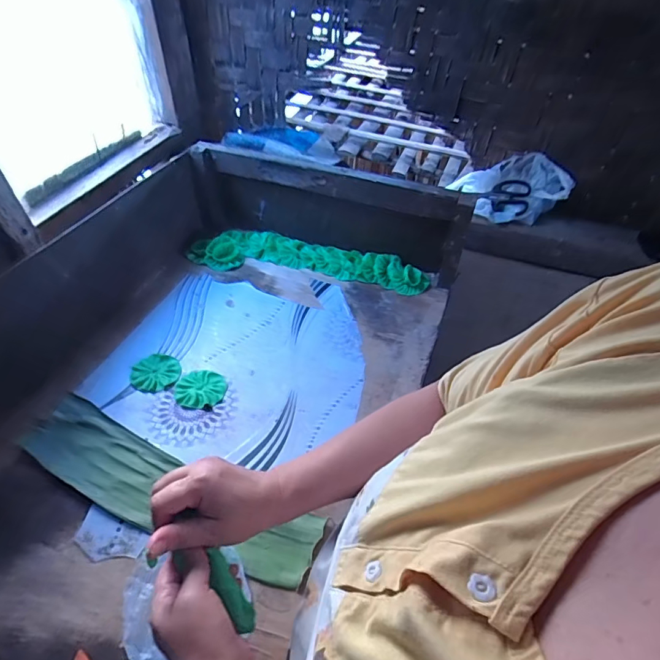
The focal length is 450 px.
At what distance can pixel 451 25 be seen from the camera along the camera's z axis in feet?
2.480

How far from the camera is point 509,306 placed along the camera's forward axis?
96.8 centimetres

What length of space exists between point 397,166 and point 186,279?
529mm

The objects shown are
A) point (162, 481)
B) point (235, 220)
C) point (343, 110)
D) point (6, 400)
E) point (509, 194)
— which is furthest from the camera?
point (343, 110)

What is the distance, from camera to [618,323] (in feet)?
0.816

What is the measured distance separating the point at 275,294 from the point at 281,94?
0.453 m

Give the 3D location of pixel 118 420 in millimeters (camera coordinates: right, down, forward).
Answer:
(-303, 129, 648)

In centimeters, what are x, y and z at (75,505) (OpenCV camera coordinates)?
(-31.7, 21.8, 56.5)

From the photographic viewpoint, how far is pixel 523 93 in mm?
779

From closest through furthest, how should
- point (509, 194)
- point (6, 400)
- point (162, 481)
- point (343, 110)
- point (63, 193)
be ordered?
point (162, 481) → point (6, 400) → point (63, 193) → point (509, 194) → point (343, 110)

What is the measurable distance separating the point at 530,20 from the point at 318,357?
63.0 cm

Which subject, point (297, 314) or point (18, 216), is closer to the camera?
point (18, 216)

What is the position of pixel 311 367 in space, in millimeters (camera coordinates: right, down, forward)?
(-30, 61, 735)

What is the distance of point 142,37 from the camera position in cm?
88.3

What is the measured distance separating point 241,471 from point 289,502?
0.049m

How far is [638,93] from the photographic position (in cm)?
68.5

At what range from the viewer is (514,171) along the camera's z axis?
2.812ft

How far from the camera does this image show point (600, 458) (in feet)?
0.697

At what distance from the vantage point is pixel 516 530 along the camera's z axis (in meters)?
0.222

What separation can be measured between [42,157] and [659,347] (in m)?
1.479

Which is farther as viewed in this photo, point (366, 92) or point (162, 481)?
point (366, 92)

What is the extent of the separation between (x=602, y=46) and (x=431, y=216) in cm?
35.4

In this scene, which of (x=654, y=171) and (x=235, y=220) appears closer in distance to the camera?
(x=654, y=171)
